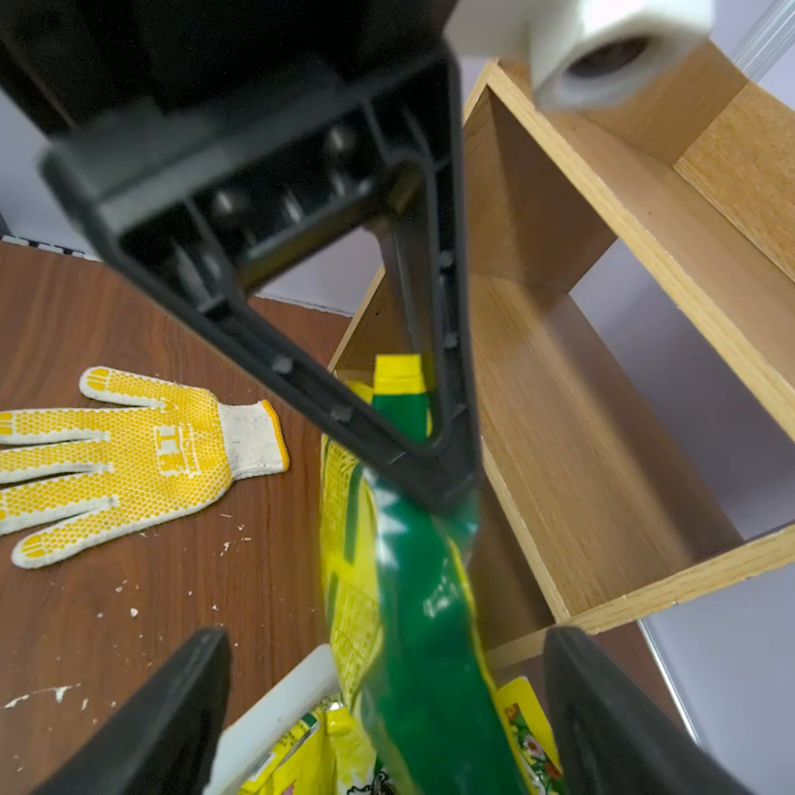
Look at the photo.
- For alignment with the yellow-dotted glove, what lateral step should the arm take in cm? Round it.
- Left: 19 cm
- What forward advance puts the fingertips level with the yellow-dotted glove in cm? Round it.
- About 26 cm
